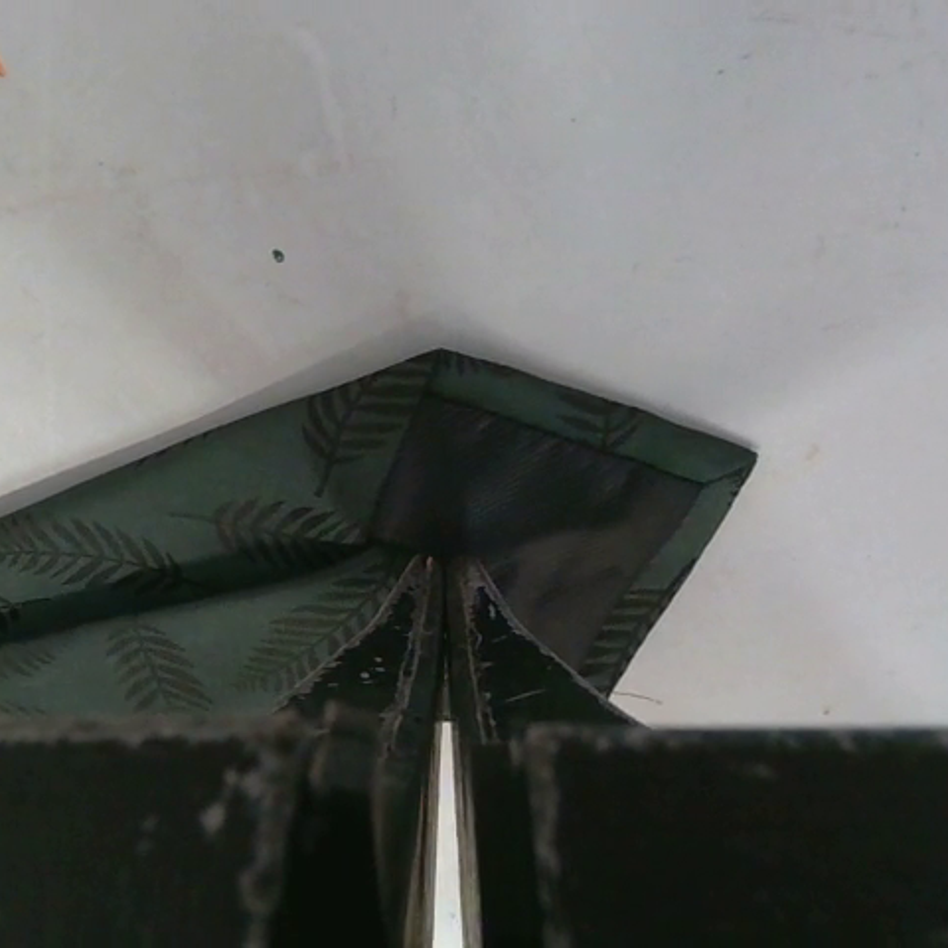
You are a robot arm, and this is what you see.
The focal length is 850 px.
In camera coordinates, the fabric located at (164, 593) has a depth of 159 mm.
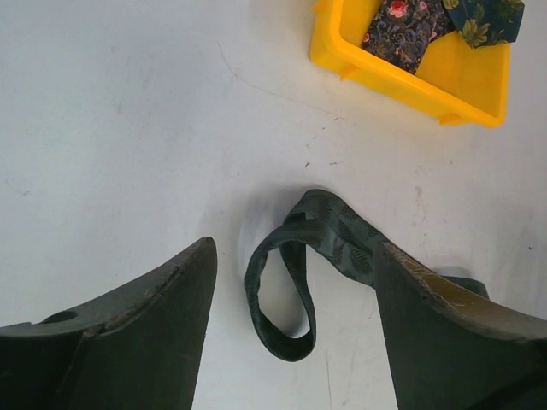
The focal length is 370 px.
In camera coordinates, the yellow bin located at (456, 85) has a depth of 468 mm.
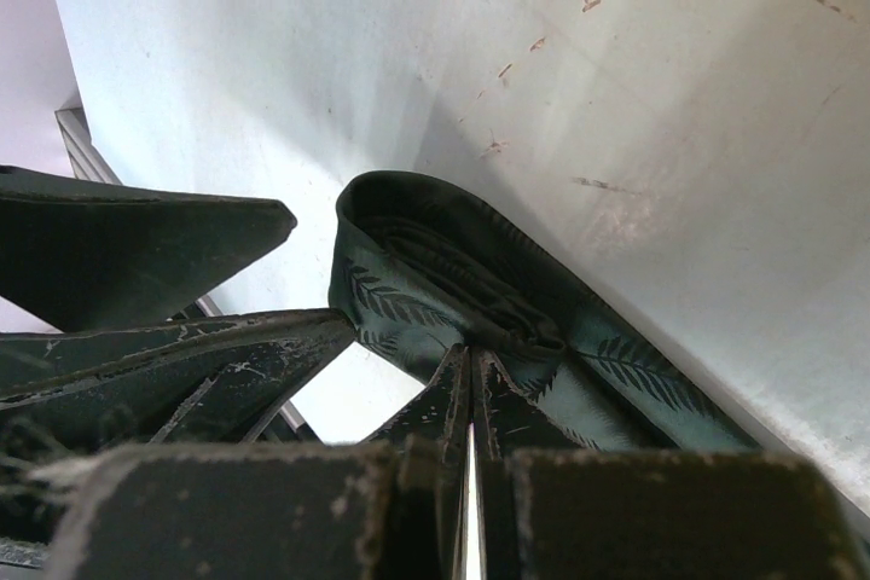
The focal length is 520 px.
In camera coordinates, the fabric located at (445, 280) has a depth of 142 mm.
